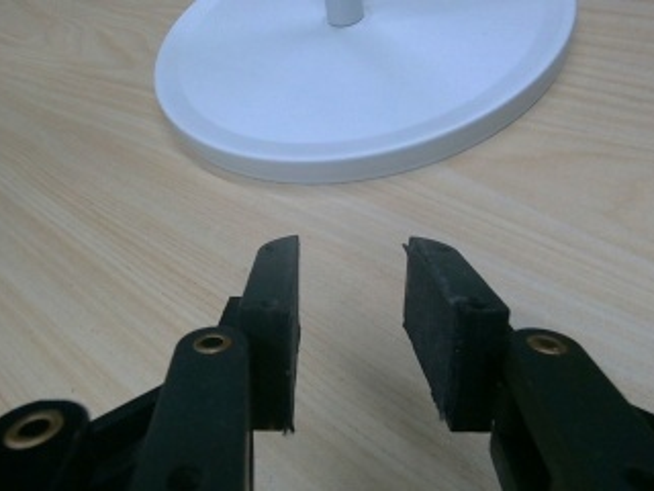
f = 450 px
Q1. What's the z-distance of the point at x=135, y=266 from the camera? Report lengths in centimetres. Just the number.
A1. 17.4

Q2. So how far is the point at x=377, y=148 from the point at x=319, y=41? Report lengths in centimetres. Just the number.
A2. 8.5

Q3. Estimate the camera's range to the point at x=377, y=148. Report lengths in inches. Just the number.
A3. 6.6

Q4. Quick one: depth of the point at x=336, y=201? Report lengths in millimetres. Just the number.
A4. 173

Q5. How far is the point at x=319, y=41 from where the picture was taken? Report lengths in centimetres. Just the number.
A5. 21.9

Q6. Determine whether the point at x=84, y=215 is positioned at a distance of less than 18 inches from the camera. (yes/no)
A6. yes

